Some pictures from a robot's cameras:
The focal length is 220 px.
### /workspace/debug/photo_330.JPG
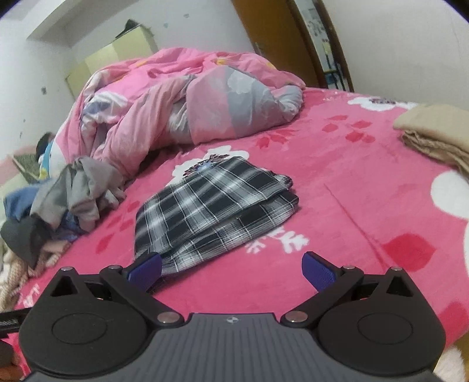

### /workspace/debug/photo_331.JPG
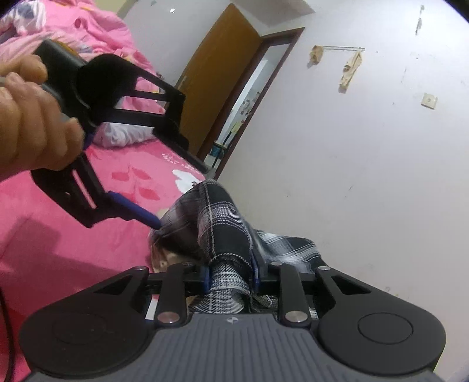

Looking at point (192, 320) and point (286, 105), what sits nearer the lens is point (192, 320).
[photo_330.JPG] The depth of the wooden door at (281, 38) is 73.3 in.
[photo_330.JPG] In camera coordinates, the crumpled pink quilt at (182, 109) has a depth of 26.4 in.
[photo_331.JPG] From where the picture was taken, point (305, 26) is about 62.2 in away.
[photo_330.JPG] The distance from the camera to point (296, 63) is 80.3 in.
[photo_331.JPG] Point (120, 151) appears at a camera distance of 20.2 in.
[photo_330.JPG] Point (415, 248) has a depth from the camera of 5.6 in.
